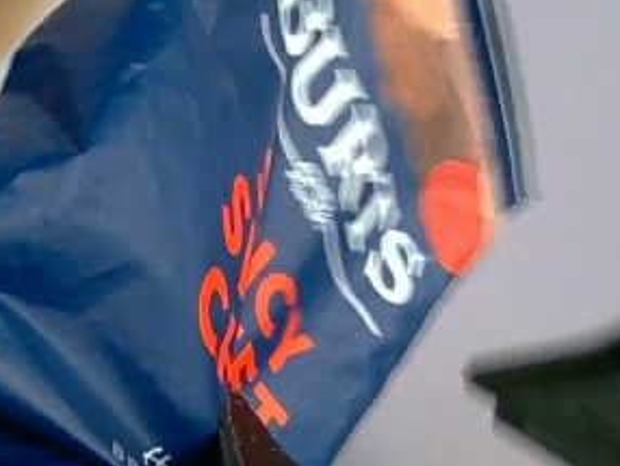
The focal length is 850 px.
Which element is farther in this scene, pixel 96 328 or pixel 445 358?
pixel 445 358

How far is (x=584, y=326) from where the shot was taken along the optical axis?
2.880ft

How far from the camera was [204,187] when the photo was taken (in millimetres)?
127

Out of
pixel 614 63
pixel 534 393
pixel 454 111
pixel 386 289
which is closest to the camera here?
pixel 386 289

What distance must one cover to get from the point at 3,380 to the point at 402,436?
91.7 centimetres

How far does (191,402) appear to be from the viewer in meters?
0.112

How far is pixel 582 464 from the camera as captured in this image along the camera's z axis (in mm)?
374

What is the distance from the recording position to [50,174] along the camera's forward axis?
99mm

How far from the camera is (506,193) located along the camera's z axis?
0.765ft

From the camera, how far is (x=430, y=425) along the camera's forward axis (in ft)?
3.126

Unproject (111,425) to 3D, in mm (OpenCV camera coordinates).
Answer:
(-24, 23, 99)

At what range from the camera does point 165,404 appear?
10.8 centimetres

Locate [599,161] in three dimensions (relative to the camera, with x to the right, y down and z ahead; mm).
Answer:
(281, -68, 890)

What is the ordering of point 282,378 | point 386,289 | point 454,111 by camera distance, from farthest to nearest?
point 454,111 → point 386,289 → point 282,378

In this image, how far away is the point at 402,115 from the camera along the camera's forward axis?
196 millimetres

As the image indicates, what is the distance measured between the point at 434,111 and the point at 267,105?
6.4cm

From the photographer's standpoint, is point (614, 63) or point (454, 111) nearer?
point (454, 111)

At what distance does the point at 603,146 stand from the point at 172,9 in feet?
2.700

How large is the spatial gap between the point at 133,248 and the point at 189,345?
0.016m

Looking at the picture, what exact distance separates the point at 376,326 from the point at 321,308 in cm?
2.0

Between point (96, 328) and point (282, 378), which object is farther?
point (282, 378)

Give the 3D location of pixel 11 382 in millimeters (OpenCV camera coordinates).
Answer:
(-32, 16, 88)

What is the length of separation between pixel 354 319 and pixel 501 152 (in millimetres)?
74
